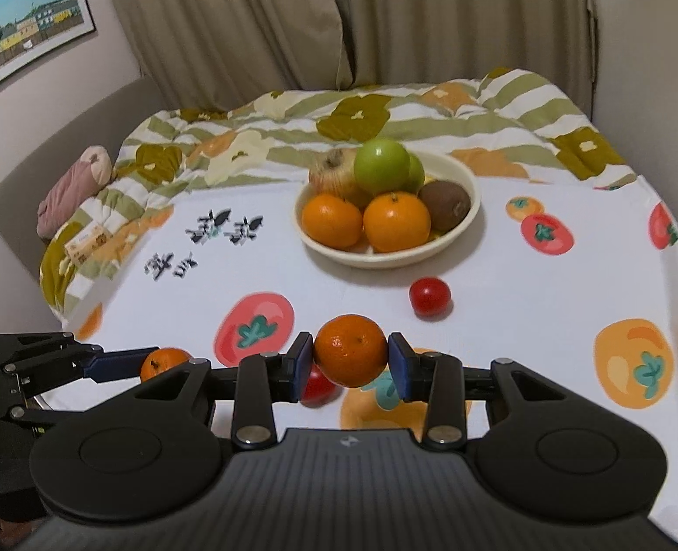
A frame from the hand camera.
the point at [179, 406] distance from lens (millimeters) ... 65
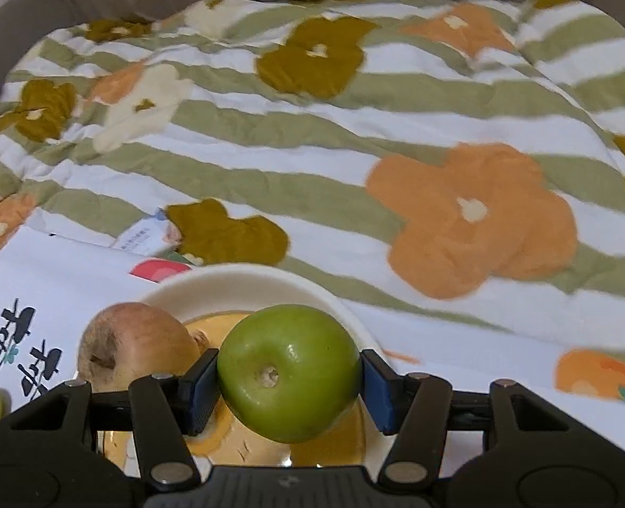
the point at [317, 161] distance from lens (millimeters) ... 579
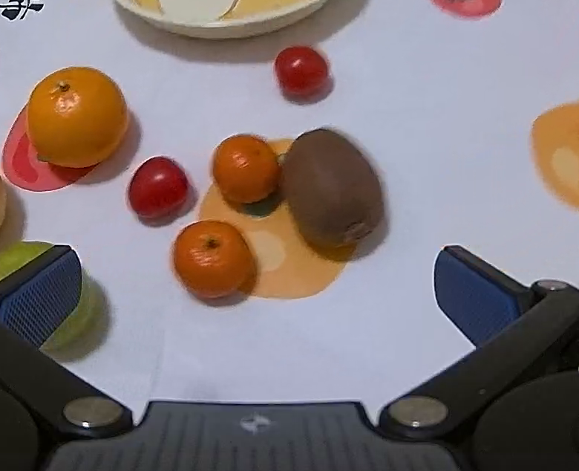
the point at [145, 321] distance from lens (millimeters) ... 276
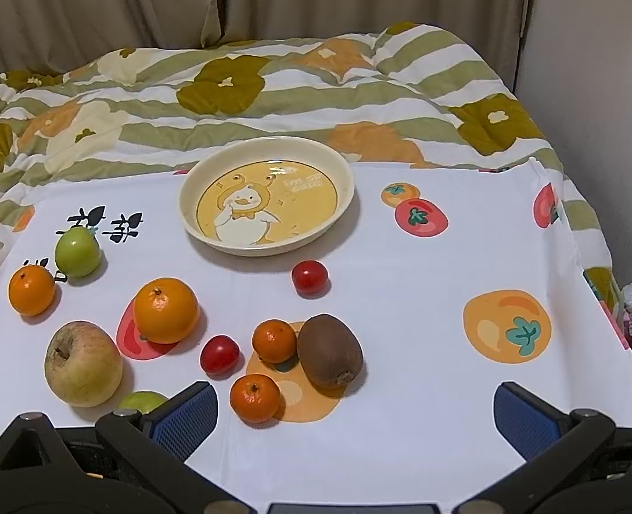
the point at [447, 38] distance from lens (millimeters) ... 1085
